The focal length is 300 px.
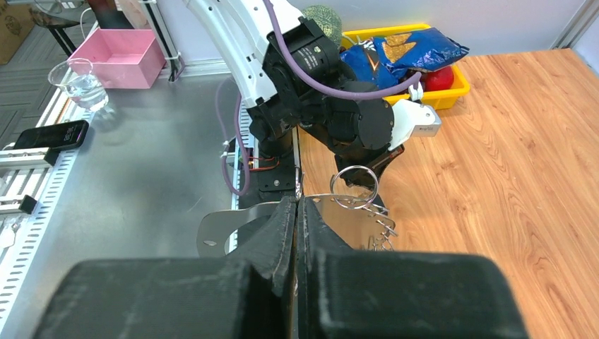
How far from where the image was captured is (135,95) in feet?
2.389

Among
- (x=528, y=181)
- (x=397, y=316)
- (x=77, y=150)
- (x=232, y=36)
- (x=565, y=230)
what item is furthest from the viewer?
(x=77, y=150)

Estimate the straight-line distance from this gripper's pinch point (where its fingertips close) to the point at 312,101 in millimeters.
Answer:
230

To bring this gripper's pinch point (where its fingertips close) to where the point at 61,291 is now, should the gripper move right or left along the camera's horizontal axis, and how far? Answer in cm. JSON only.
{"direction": "left", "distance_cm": 2.0}

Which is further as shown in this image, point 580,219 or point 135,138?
point 135,138

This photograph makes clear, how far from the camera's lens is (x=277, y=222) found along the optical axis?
0.107m

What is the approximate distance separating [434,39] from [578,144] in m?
0.353

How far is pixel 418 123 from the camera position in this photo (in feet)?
1.246

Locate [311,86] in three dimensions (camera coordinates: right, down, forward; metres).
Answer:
(0.016, -0.088, 0.327)

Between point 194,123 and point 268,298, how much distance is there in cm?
66.9

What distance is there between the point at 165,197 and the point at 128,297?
582 mm

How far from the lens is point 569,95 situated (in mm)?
670

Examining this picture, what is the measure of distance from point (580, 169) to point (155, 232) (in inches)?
31.07

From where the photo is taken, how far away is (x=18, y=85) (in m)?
2.085

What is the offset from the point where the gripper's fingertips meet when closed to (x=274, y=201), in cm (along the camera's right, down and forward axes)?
(-3.3, 4.1, 38.2)

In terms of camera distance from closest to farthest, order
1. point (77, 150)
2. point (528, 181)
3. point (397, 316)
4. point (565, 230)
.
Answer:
point (397, 316) → point (565, 230) → point (528, 181) → point (77, 150)

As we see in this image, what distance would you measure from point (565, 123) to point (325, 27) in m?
0.538

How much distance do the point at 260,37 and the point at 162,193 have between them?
366 millimetres

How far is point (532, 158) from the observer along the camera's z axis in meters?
0.582

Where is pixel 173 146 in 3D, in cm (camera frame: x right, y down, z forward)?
(-25.8, -4.5, 63.5)

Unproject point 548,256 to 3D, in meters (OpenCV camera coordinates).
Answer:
(0.401, 0.142, 0.478)

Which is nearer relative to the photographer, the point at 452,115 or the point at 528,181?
the point at 528,181

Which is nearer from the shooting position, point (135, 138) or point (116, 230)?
point (116, 230)

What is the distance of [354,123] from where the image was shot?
0.328m

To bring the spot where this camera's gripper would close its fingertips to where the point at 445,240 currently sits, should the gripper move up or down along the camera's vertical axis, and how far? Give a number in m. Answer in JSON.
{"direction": "down", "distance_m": 0.103}

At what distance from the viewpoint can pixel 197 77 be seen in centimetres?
75.9

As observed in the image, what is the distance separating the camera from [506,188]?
1.798 feet
